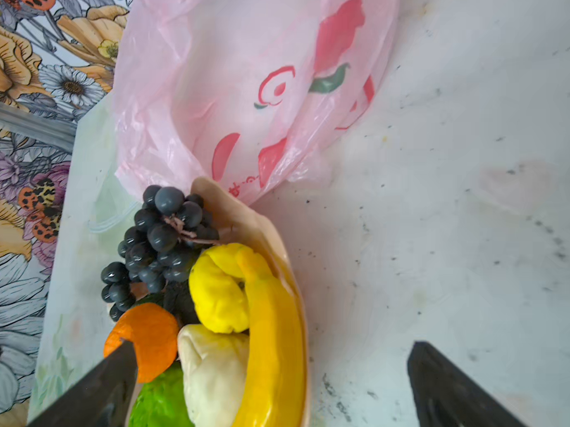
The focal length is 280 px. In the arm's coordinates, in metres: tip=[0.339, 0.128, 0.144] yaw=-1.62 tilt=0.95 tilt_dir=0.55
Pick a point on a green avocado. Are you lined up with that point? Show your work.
Green avocado: pixel (158, 414)
Where the gripper would land if lowered straight down: (387, 317)
Error right in the image ≈ -0.139 m
Error up in the image ≈ -0.062 m
Image right, in the arm's axes = (cos(yaw), sin(yaw)) = (cos(-1.62), sin(-1.62)) = (-0.049, -0.999)
Image up, in the arm's axes = (-sin(yaw), cos(yaw)) = (0.999, -0.049)
Move = error right × image right + error up × image up = -0.139 × (-0.049, -0.999) + (-0.062) × (0.999, -0.049) = (-0.055, 0.142) m
Target = tip + move = (0.339, 0.128) + (-0.055, 0.142) = (0.284, 0.270) m
Length of the move = √((-0.055)² + 0.142²) = 0.152 m
Lined up (within 0.02 m)? 0.152 ≥ 0.02, so no
